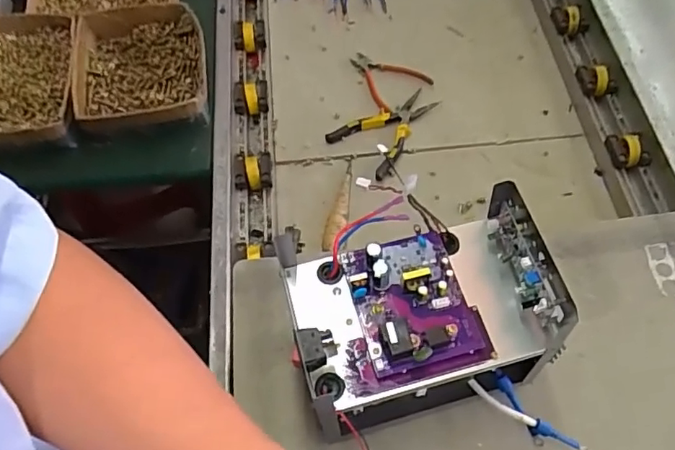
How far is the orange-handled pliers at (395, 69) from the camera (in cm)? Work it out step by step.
Edges: (356, 54), (389, 109)
Physical size parallel to the image plane ≈ 10.9 cm
Size in pixels = sqrt((389 - 356)^2 + (109 - 54)^2) = 64 px
Focal length ≈ 550 px
Depth = focal length * physical size / size in pixels = 550 * 10.9 / 64 = 93.7 cm
